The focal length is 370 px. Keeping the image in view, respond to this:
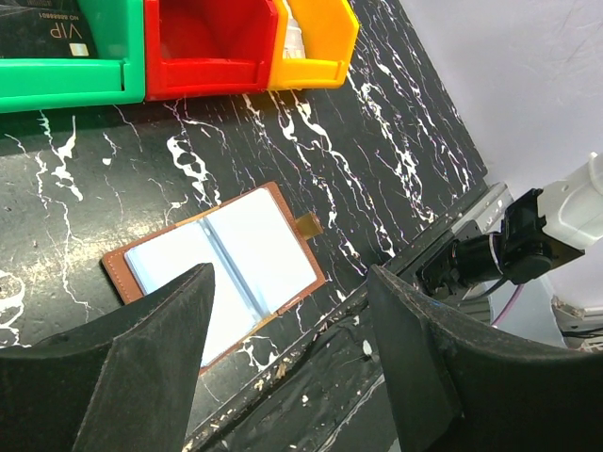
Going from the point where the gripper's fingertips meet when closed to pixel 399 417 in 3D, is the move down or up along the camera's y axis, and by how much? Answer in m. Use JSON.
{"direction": "down", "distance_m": 0.036}

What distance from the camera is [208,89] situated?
30.3cm

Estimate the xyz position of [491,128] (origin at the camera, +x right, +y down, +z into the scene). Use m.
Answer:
(0.363, -0.186, 0.676)

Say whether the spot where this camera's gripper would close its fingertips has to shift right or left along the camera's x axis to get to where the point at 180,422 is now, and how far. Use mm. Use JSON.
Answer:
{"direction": "left", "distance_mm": 31}

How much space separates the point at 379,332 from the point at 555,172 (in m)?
0.679

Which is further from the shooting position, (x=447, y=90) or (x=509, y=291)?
(x=447, y=90)

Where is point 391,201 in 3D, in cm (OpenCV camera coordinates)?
(12.3, -3.6, 47.0)

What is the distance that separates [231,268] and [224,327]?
4.5cm

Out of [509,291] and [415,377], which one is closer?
[415,377]

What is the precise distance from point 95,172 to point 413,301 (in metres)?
0.243

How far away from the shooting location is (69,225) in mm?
240

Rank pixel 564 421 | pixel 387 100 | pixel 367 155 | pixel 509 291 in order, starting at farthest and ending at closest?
pixel 509 291
pixel 387 100
pixel 367 155
pixel 564 421

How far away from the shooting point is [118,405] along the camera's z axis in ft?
0.224

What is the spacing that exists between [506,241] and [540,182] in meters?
0.314

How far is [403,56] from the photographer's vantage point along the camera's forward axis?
2.035 feet

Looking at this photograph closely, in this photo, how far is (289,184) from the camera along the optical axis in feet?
1.217

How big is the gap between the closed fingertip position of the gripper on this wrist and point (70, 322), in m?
0.160

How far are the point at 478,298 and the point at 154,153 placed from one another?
18.52 inches

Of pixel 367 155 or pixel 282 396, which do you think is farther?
pixel 367 155

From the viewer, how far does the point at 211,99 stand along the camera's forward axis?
0.343 m

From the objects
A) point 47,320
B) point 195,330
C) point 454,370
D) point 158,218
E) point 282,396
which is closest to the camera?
point 454,370

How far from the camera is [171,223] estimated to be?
28.3cm

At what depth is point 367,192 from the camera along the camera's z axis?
1.459ft

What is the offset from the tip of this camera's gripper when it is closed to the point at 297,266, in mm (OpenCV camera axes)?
(4, 14, 171)

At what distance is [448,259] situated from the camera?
496mm

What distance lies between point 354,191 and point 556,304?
1.788 ft

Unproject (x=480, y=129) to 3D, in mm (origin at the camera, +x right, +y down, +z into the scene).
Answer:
(349, -188, 690)
